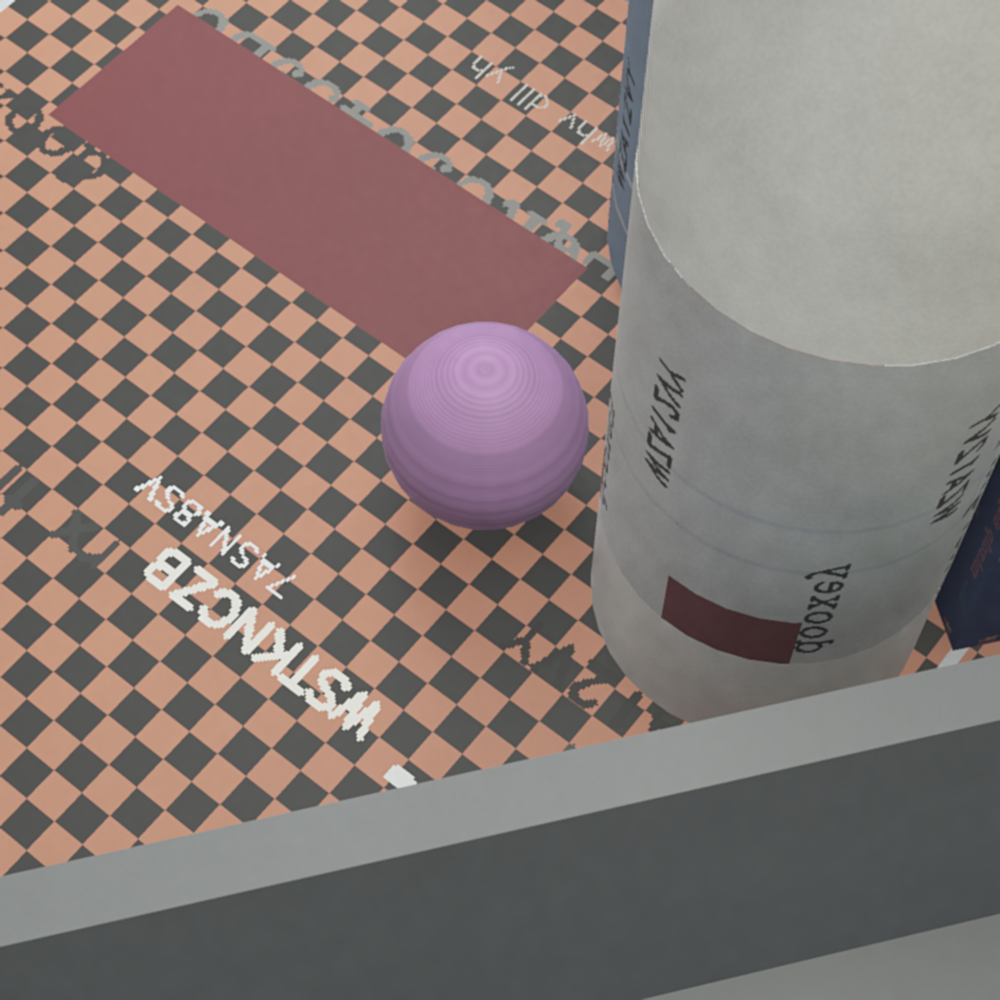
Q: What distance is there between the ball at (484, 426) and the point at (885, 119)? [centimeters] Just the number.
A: 17.2
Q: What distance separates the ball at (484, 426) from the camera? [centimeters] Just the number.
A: 43.5
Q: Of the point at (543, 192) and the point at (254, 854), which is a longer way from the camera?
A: point at (543, 192)
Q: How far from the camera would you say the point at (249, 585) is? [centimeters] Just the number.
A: 46.4
